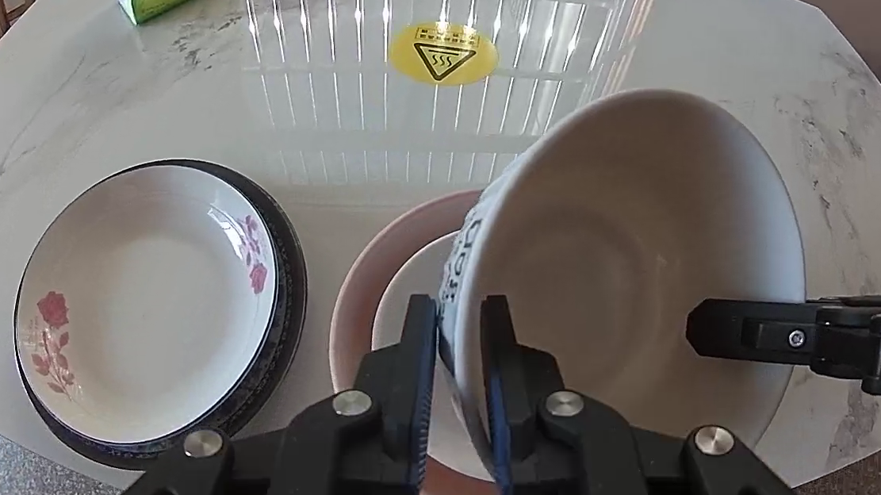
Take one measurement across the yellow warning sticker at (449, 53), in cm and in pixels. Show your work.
True span ≈ 10.0 cm
Endpoints: (388, 53), (497, 53)
Span in pixels = 497 - 388 = 109 px
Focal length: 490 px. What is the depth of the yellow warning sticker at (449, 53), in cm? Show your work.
Depth = focal length * true span / span in pixels = 490 * 10.0 / 109 = 45.0 cm
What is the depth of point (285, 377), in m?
0.237
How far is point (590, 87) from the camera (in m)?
0.424
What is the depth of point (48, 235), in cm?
22.6
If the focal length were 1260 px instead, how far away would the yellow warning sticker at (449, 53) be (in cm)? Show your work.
Depth = focal length * true span / span in pixels = 1260 * 10.0 / 109 = 115.6 cm
